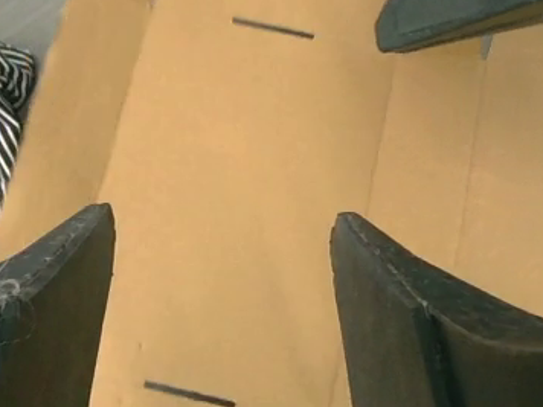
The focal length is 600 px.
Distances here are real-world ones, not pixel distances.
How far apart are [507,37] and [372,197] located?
0.454 feet

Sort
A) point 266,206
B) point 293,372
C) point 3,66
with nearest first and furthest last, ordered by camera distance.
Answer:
point 293,372
point 266,206
point 3,66

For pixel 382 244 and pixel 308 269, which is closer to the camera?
pixel 382 244

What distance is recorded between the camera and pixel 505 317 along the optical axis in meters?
0.086

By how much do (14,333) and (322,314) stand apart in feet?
1.120

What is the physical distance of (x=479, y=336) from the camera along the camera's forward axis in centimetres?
7.4

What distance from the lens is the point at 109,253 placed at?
5.75 inches

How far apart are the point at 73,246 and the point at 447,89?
1.128 feet

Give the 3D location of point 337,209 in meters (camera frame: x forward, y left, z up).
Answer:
(0.422, -0.045, -0.004)

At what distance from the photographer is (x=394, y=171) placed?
1.352 ft

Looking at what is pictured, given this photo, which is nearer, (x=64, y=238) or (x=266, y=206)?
(x=64, y=238)

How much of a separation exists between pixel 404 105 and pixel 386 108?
1.3 cm

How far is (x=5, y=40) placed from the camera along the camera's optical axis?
1.969 ft

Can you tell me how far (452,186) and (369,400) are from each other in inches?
11.87

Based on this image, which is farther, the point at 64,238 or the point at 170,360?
the point at 170,360

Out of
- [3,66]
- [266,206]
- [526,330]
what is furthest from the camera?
[3,66]

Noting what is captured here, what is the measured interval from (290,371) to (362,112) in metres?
0.185

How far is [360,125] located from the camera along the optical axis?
16.84 inches

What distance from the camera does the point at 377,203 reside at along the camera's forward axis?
1.352ft

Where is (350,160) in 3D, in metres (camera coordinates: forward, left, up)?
(0.426, -0.055, 0.031)

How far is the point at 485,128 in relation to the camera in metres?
0.394

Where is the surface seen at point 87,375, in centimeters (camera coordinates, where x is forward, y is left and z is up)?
(12.5, 3.8, -3.6)

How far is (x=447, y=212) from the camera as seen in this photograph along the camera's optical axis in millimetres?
393
